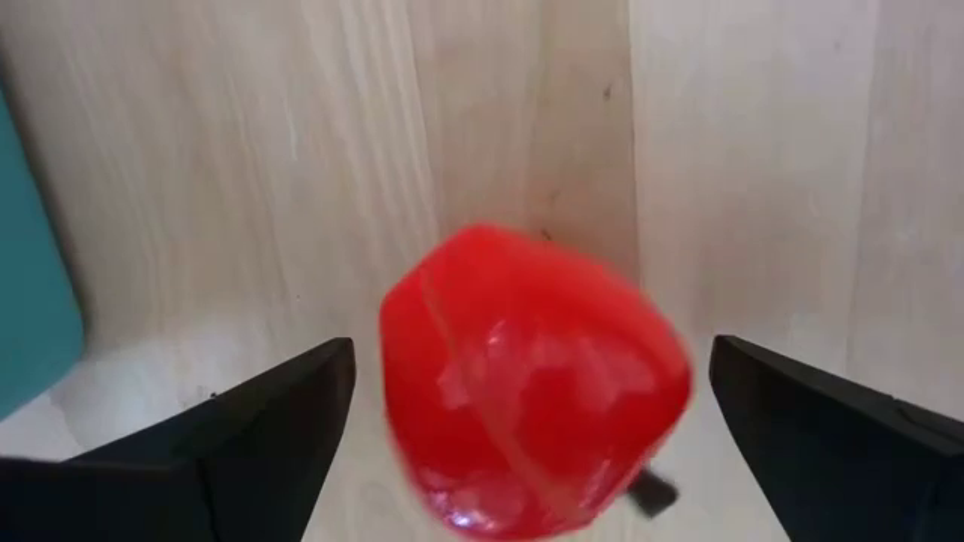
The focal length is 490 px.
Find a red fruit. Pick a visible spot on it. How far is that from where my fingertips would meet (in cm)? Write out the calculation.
Where the fingertips would meet: pixel (531, 355), depth ≈ 10.9 cm
Red fruit: pixel (536, 368), depth ≈ 7.9 cm
Ahead = object depth - fingertip depth = 7.9 - 10.9 = -3.0 cm
Right of the fingertips ≈ -0.2 cm
Down from the fingertips ≈ -0.3 cm
Total distance = sqrt(ahead^2 + right^2 + down^2) = sqrt((-3.0)^2 + (-0.2)^2 + (-0.3)^2) = 3.0 cm
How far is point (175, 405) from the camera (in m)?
0.15
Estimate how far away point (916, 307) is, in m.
0.11
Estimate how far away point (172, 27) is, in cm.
11.7
